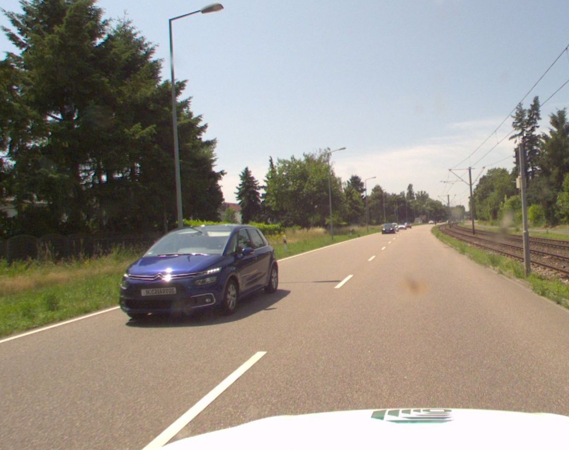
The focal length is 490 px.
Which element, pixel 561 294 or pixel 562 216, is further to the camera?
pixel 562 216

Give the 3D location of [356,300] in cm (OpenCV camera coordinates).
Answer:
(151, 148, 984)

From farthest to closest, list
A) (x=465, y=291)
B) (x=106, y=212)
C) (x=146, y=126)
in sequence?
1. (x=106, y=212)
2. (x=146, y=126)
3. (x=465, y=291)

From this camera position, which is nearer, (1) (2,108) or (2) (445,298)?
(2) (445,298)

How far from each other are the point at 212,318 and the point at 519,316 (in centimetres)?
506

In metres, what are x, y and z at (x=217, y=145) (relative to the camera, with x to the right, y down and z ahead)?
(-4.12, -5.40, 36.30)

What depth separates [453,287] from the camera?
1087 centimetres

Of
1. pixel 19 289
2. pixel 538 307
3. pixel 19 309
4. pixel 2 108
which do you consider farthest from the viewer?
pixel 2 108

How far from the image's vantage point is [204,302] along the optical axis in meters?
9.42

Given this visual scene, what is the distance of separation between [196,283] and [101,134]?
730 inches

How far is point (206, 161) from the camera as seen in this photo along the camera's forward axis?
35490mm

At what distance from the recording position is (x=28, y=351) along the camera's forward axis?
292 inches

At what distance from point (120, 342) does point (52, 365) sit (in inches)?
40.3

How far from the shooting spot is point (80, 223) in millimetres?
31491

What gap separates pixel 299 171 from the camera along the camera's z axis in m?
67.7

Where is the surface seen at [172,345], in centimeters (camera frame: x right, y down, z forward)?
(-135, 156, 706)

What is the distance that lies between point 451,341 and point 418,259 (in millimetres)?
14745

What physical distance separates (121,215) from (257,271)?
1985 centimetres

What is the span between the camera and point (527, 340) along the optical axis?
18.8 ft

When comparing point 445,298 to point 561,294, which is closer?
point 561,294

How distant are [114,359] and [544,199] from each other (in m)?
61.5

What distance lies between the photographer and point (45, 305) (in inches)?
456

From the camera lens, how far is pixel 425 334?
6.54 metres
